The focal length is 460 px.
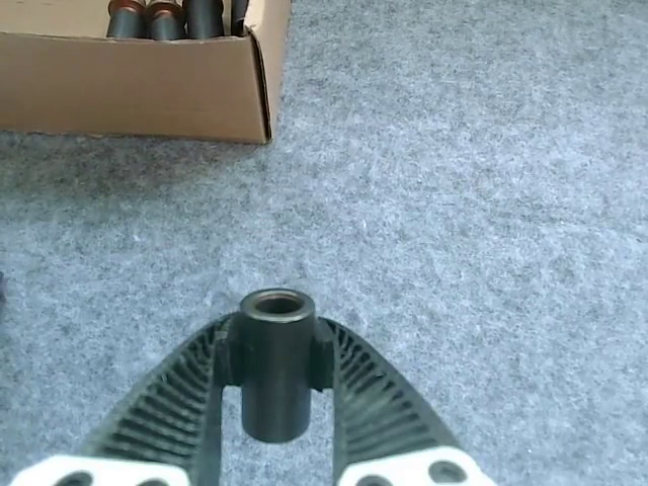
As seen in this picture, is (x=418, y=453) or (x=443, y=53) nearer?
(x=418, y=453)

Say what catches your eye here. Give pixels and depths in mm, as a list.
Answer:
- sleeve [275,380]: 111 mm

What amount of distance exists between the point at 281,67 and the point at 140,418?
0.180 metres

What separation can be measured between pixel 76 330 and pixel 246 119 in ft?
0.364

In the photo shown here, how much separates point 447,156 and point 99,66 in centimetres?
14.5

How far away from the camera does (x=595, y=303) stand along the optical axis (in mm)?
186

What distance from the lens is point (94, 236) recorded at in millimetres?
202

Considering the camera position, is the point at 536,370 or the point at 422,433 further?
the point at 536,370

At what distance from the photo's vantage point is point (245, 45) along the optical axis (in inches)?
6.12

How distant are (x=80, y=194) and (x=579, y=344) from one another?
0.223 metres

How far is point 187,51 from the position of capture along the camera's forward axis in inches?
6.12

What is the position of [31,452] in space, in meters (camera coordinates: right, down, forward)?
(-0.111, 0.077, 0.168)

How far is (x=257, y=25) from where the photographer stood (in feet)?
0.510

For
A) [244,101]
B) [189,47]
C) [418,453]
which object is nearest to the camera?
[418,453]

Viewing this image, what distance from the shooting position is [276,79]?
207 mm

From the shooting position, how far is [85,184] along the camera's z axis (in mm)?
212

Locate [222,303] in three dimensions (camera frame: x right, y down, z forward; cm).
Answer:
(-4.5, 2.5, 19.0)

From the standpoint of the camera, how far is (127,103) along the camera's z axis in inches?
7.25
